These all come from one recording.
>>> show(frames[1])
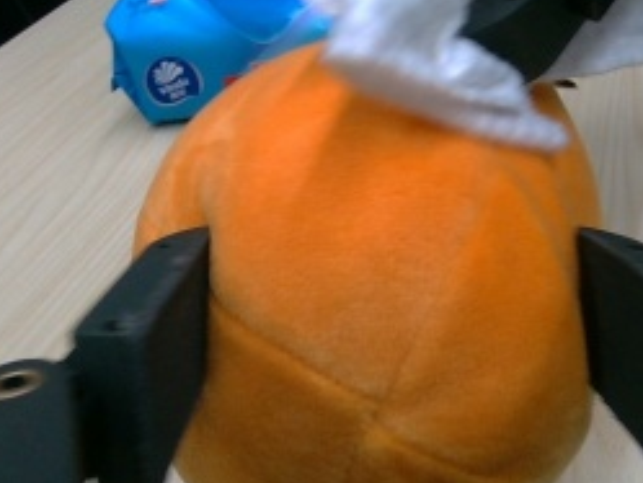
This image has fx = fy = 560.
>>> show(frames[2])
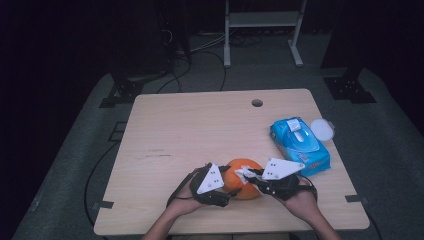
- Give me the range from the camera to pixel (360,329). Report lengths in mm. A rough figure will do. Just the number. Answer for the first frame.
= 75
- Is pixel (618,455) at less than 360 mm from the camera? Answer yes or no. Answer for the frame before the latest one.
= Yes
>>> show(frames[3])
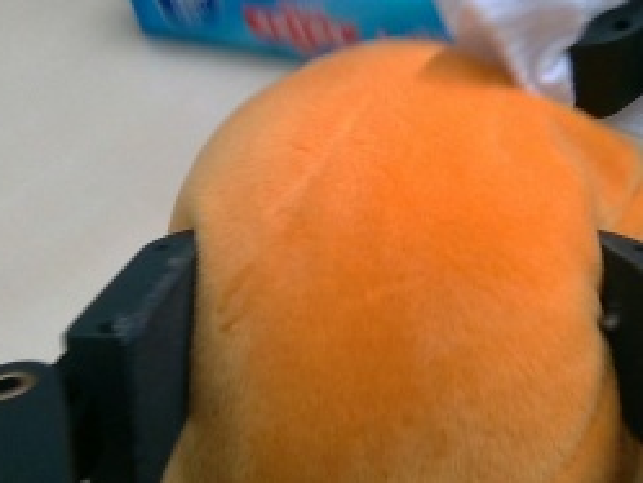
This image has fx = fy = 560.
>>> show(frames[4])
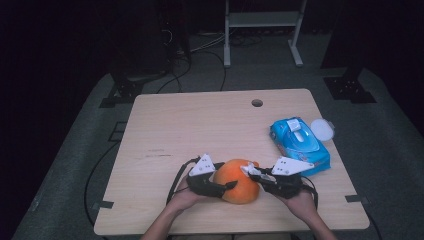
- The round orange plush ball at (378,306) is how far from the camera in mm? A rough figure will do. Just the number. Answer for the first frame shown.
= 75
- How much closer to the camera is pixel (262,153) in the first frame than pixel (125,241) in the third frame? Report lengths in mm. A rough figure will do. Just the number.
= 128
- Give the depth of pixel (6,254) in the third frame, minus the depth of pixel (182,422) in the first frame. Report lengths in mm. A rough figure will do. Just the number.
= 128
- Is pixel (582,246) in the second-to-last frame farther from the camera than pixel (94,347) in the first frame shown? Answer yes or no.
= Yes
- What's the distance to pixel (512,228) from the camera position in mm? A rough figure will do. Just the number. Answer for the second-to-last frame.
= 82
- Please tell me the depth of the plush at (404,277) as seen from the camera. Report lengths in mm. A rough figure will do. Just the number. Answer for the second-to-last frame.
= 79
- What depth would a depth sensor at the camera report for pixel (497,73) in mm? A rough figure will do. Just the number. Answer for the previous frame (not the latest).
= 105
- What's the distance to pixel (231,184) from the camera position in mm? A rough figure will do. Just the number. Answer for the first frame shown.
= 87
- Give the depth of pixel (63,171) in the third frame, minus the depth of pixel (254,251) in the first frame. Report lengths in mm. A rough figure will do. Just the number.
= 157
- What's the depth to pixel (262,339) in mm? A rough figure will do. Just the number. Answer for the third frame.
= 80
